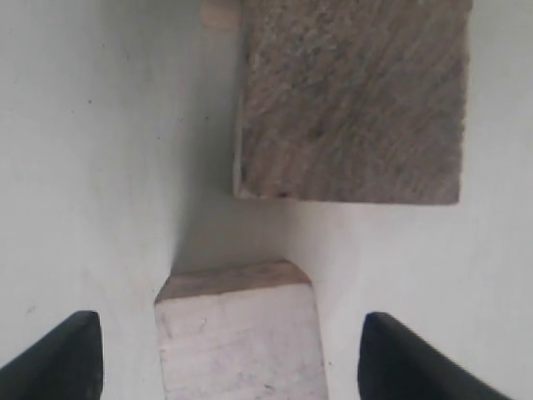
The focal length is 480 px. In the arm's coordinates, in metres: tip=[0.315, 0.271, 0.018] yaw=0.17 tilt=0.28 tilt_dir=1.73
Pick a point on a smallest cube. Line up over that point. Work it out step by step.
Smallest cube: pixel (242, 354)
Spot straight below the gripper: (228, 343)
Gap right in the image: about 0.002 m
Gap up in the image: about 0.003 m
Image right, in the arm's axes = (cos(yaw), sin(yaw)) = (cos(0.17), sin(0.17)) = (0.986, 0.169)
Image up, in the arm's axes = (-sin(yaw), cos(yaw)) = (-0.169, 0.986)
Move = gap right * image right + gap up * image up = 0.002 * (0.986, 0.169) + 0.003 * (-0.169, 0.986) = (0.001, 0.003) m
Goal = tip + move = (0.315, 0.271) + (0.001, 0.003) = (0.316, 0.274) m
Length of the move = sqrt(0.001^2 + 0.003^2) = 0.003 m
Already lined up (within 0.02 m)? 0.003 < 0.02, so yes
